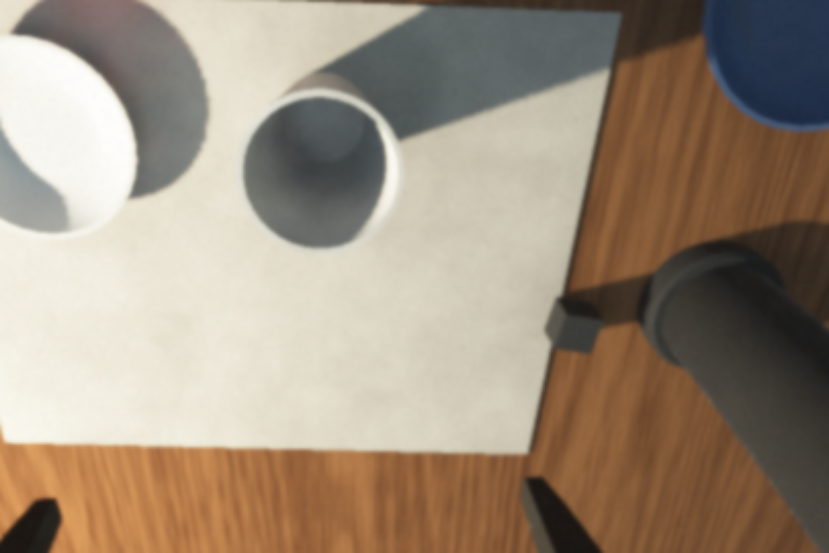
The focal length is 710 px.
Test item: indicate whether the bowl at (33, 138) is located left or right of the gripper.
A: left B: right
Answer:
A
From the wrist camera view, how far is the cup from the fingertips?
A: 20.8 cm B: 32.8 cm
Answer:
B
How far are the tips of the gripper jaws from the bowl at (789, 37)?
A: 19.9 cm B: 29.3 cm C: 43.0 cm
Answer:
C
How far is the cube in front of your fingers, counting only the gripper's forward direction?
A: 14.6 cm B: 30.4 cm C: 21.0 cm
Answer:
B
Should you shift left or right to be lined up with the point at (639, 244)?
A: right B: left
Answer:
A
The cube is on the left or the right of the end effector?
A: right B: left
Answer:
A
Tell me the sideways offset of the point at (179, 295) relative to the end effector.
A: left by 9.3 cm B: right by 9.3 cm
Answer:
A
